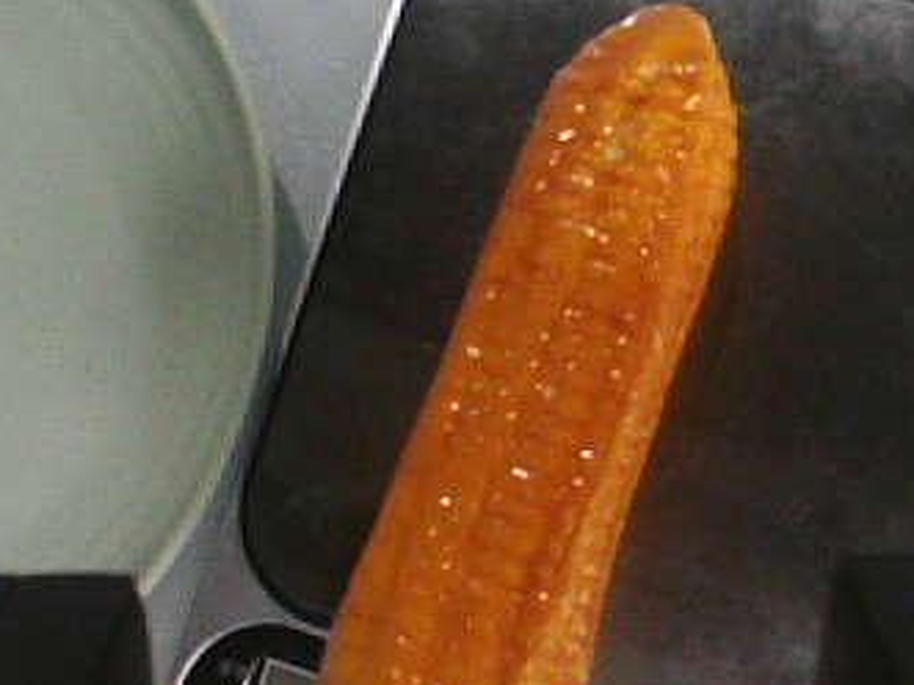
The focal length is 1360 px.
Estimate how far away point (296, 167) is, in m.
0.30
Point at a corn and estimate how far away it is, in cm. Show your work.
Pixel: (465, 631)
Endpoints: (433, 377), (648, 449)
Span in pixels = √((648 - 433)² + (449 - 377)²) = 227 px
Actual span ≈ 3.6 cm
Depth = focal length · actual span / span in pixels = 1360 · 3.6 / 227 = 21.6 cm
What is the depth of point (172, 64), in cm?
29.2
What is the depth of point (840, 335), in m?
0.25
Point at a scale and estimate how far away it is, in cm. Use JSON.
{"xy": [882, 368], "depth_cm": 24.4}
